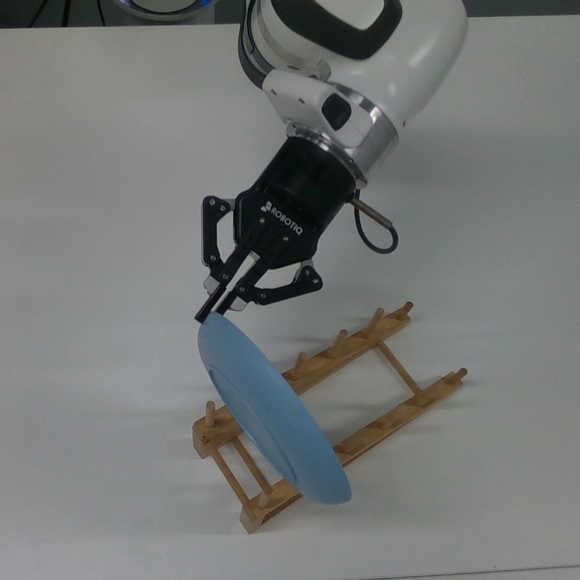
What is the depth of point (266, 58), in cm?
66.9
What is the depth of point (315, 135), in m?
0.61
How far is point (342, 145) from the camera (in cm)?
59.5
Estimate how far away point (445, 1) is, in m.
0.61
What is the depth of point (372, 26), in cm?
58.8
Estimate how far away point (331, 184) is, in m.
0.60
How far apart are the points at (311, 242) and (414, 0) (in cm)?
22.3
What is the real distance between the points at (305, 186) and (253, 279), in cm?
9.0
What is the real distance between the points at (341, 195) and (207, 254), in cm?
12.4
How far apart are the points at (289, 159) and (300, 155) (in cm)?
1.0
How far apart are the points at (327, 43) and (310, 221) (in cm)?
14.8
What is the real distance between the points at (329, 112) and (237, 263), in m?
0.14
